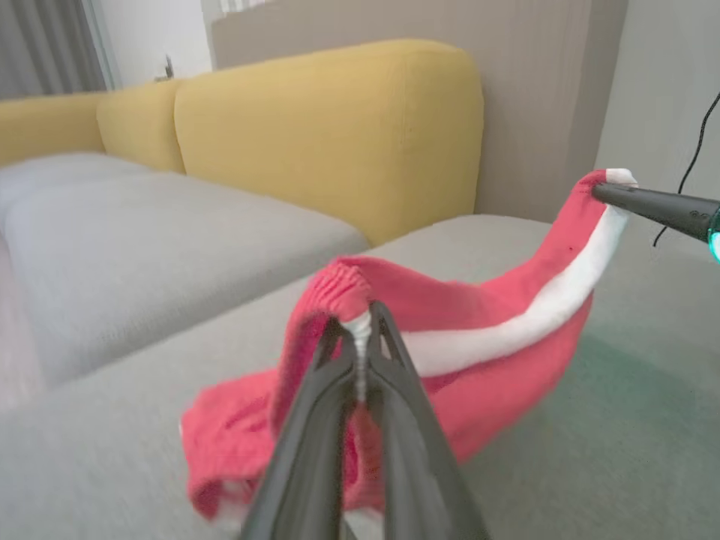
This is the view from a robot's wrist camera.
Say how far pixel (115, 251) is from the yellow backrest at pixel (331, 127). Use cm. Use a full sentence. From pixel (115, 251) to the yellow backrest at pixel (331, 127) it is 48.8 centimetres.
What's the length of the vector from pixel (226, 66) to pixel (17, 132) in cm? Use a full sentence. The real-world distance between pixel (226, 66) and pixel (17, 132) is approximately 138.5 centimetres.
Depth to the yellow backrest at pixel (331, 127), please. Use cm. Use a full sentence. The distance between the camera and the yellow backrest at pixel (331, 127) comes out to 80.6 centimetres.
please estimate depth for pixel (17, 132)
Use cm. Use a full sentence. Looking through the camera, pixel (17, 132) is about 197.1 centimetres away.
From where this photo was taken, how far away is pixel (40, 212) in cm? Use a full sentence. Pixel (40, 212) has a depth from the camera of 91.9 centimetres.
As seen in the photo, which lies farther from the camera: pixel (95, 55) or pixel (115, 391)? Use a full sentence. Of pixel (95, 55) and pixel (115, 391), the one sitting further away is pixel (95, 55).
Report the depth value at pixel (118, 193). Use cm. Use a full sentence. Measured from the camera, pixel (118, 193) is 102.1 centimetres away.
Pixel (115, 391) from pixel (40, 212), distance in cm? Use a full sentence. The 3D distance between pixel (115, 391) and pixel (40, 212) comes to 91.0 centimetres.
